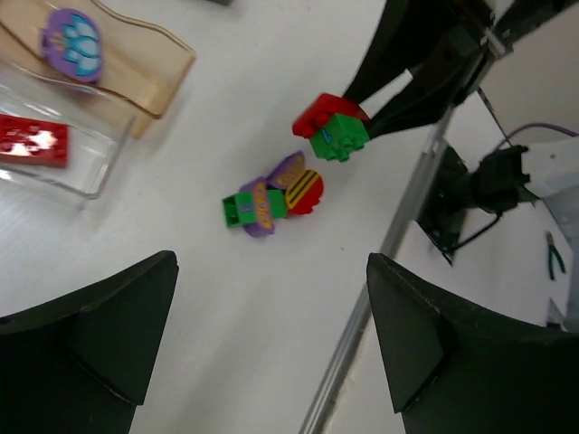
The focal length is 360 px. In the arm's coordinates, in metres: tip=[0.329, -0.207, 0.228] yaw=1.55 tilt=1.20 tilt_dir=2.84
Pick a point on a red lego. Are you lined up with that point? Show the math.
Red lego: at (32, 140)
Where the gripper would land if lowered straight down: (139, 281)
Offset right in the picture ≈ -0.095 m
Offset up in the picture ≈ 0.104 m
Picture right, in the arm's axes = (cos(yaw), sin(yaw)) = (cos(1.55), sin(1.55)) = (0.021, 1.000)
Picture up, in the arm's axes = (-sin(yaw), cos(yaw)) = (-1.000, 0.021)
Move = offset right × picture right + offset up × picture up = -0.095 × (0.021, 1.000) + 0.104 × (-1.000, 0.021) = (-0.106, -0.093) m
Goal = tip + move = (0.329, -0.207) + (-0.106, -0.093) = (0.223, -0.300) m
Length of the move = √((-0.106)² + (-0.093)²) = 0.141 m
Lined up (within 0.02 m)? 0.141 ≥ 0.02, so no
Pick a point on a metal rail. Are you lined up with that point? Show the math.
Metal rail: at (399, 235)
Where the gripper would land if lowered straight down: (139, 281)
Offset right in the picture ≈ 0.375 m
Offset up in the picture ≈ 0.083 m
Picture right, in the arm's axes = (cos(yaw), sin(yaw)) = (cos(1.55), sin(1.55)) = (0.021, 1.000)
Picture up, in the arm's axes = (-sin(yaw), cos(yaw)) = (-1.000, 0.021)
Move = offset right × picture right + offset up × picture up = 0.375 × (0.021, 1.000) + 0.083 × (-1.000, 0.021) = (-0.075, 0.377) m
Goal = tip + move = (0.329, -0.207) + (-0.075, 0.377) = (0.254, 0.170) m
Length of the move = √((-0.075)² + 0.377²) = 0.384 m
Lined up (within 0.02 m)? 0.384 ≥ 0.02, so no
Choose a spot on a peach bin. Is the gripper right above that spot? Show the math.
Peach bin: at (146, 73)
Where the gripper would land if lowered straight down: (139, 281)
Offset right in the picture ≈ -0.014 m
Offset up in the picture ≈ 0.205 m
Picture right, in the arm's axes = (cos(yaw), sin(yaw)) = (cos(1.55), sin(1.55)) = (0.021, 1.000)
Picture up, in the arm's axes = (-sin(yaw), cos(yaw)) = (-1.000, 0.021)
Move = offset right × picture right + offset up × picture up = -0.014 × (0.021, 1.000) + 0.205 × (-1.000, 0.021) = (-0.205, -0.010) m
Goal = tip + move = (0.329, -0.207) + (-0.205, -0.010) = (0.124, -0.217) m
Length of the move = √((-0.205)² + (-0.010)²) = 0.205 m
Lined up (within 0.02 m)? 0.205 ≥ 0.02, so no
